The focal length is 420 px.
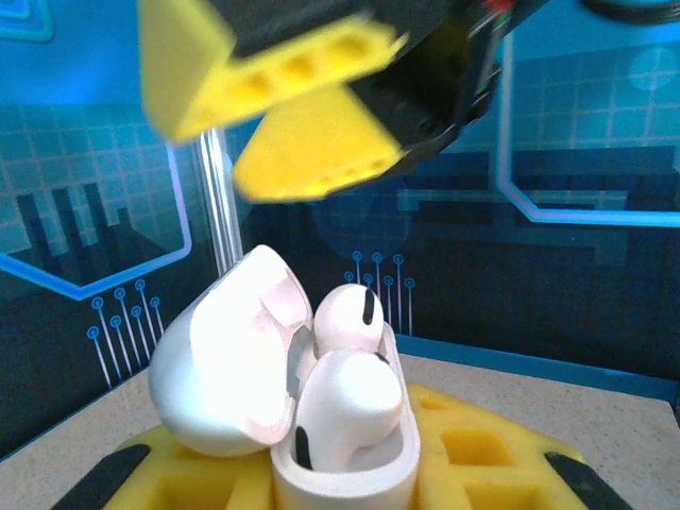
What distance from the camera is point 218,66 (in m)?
0.082

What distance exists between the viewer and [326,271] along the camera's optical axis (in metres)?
0.743

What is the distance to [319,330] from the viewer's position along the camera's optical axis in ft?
0.275

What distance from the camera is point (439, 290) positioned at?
0.654 meters

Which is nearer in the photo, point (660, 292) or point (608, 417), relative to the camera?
point (608, 417)

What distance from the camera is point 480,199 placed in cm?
58.1

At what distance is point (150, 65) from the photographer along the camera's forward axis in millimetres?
97

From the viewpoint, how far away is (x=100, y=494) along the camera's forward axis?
0.053 meters

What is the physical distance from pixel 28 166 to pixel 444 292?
598 mm

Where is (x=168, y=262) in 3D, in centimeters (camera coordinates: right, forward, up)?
(-29.6, 71.2, -1.5)

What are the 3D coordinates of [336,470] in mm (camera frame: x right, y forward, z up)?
(0, 55, -29)

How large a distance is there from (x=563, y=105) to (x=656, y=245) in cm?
20.6

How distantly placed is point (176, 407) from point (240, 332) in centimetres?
1.6

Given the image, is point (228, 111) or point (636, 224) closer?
point (228, 111)

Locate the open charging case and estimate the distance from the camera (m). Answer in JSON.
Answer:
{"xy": [345, 485], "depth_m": 0.051}

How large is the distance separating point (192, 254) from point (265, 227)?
14.0 centimetres

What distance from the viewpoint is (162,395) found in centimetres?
4.9

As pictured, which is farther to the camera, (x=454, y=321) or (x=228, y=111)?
(x=454, y=321)
